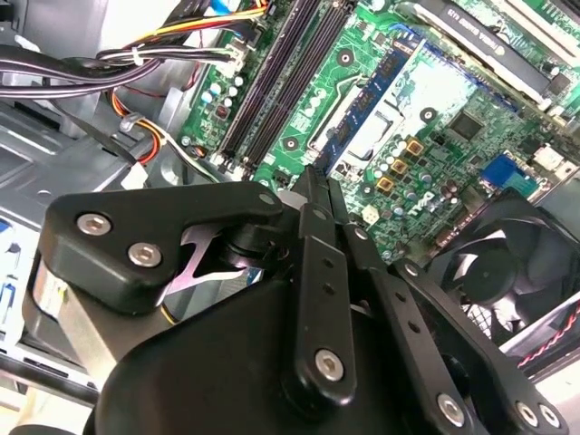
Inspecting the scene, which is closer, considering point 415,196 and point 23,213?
point 23,213

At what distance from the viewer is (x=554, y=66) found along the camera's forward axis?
241 millimetres

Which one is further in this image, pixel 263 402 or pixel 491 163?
pixel 491 163

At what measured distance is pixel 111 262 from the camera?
0.07 m

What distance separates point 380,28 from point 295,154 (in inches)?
4.25

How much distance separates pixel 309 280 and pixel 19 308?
0.640 feet

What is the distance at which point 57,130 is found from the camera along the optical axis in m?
0.30

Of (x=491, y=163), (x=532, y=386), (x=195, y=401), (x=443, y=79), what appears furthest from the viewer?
(x=491, y=163)

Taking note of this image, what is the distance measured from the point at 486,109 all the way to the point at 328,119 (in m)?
0.12

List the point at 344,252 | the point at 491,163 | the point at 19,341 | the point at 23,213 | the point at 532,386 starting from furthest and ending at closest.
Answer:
the point at 491,163, the point at 19,341, the point at 23,213, the point at 344,252, the point at 532,386

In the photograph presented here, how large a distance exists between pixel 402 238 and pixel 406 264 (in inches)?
8.23

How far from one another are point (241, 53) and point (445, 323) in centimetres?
20.4

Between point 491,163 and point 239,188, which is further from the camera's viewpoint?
point 491,163

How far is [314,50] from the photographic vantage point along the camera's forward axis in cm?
24.8

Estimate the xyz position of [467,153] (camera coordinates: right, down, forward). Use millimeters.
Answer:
(140, -48, 281)

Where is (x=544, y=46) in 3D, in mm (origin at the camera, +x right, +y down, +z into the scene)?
(165, -109, 230)

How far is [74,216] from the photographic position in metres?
0.07

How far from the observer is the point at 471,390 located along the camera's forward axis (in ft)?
0.30

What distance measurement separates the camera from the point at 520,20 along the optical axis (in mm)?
221

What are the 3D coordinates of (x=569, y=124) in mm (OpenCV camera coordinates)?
(154, -49, 195)

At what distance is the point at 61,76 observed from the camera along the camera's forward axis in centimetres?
19.3

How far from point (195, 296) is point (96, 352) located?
26.7 centimetres

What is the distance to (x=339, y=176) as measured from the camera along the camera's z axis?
0.30 metres
